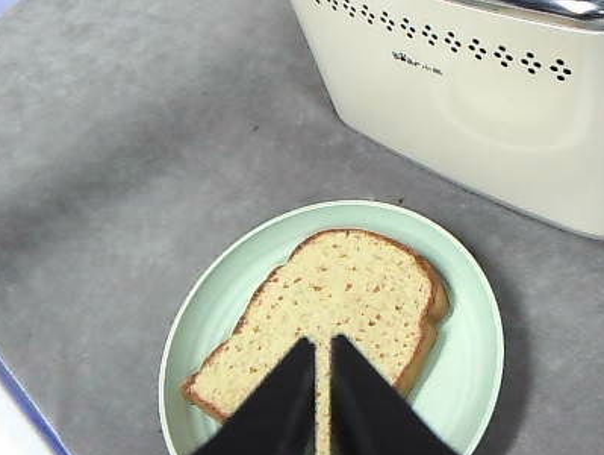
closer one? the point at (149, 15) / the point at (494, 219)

The point at (494, 219).

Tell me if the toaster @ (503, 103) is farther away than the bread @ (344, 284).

No.

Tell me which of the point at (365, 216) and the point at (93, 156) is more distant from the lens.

The point at (93, 156).

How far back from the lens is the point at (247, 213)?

499 mm.

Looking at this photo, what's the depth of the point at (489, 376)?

362 mm.

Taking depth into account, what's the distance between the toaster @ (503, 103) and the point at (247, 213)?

223 mm.

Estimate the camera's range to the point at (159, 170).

553 mm.

